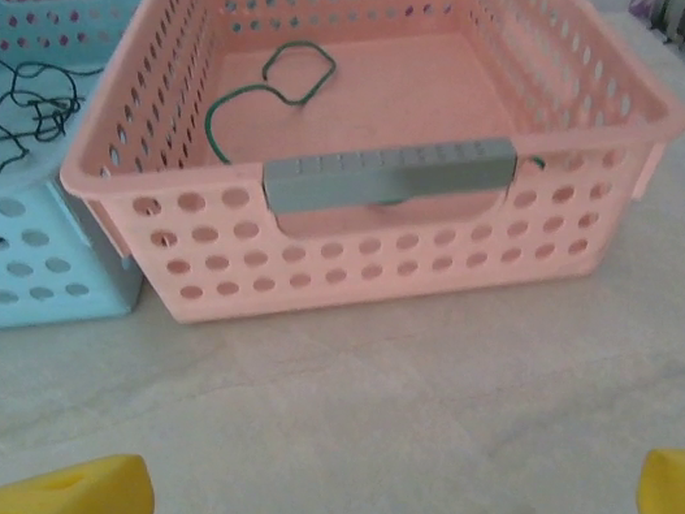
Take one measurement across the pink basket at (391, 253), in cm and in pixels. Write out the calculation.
True span ≈ 20.2 cm
Edges: (72, 147), (664, 147)
Span in pixels = 664 − 72 = 592 px
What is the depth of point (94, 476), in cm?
8.1
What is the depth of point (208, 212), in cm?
17.1
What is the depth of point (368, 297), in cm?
22.2
